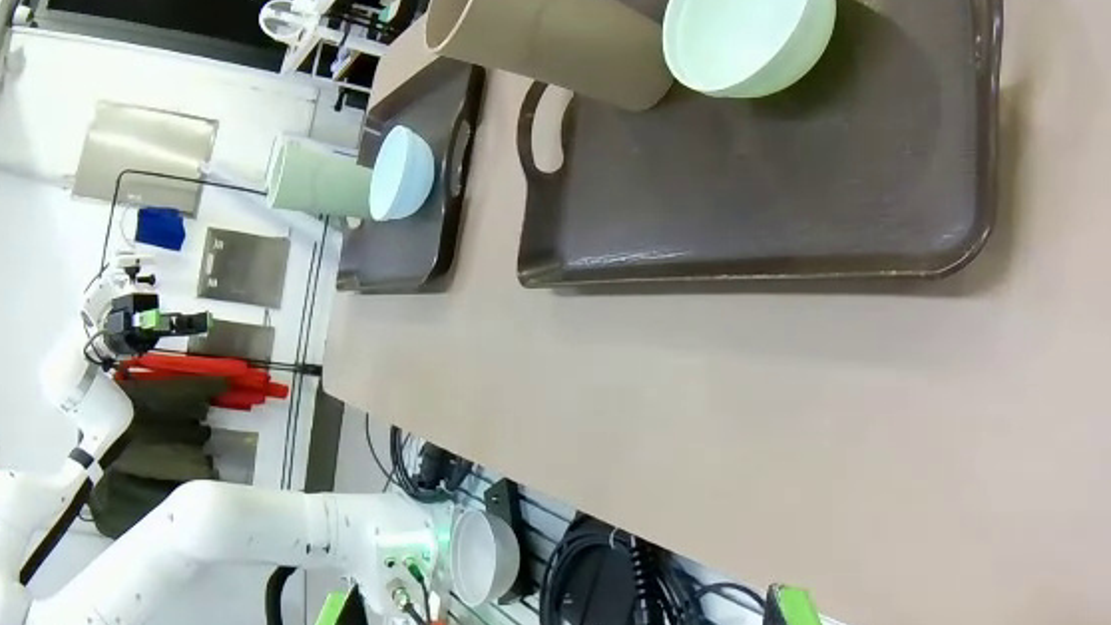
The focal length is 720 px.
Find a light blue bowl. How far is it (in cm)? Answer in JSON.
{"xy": [401, 184], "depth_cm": 76.3}
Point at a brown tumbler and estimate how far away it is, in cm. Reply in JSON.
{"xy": [512, 14], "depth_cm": 38.4}
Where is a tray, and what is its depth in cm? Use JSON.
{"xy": [857, 174], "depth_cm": 33.7}
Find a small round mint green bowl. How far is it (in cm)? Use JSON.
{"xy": [751, 14], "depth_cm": 38.4}
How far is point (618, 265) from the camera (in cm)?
50.5
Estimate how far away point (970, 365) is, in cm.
28.4
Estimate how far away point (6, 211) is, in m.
3.298
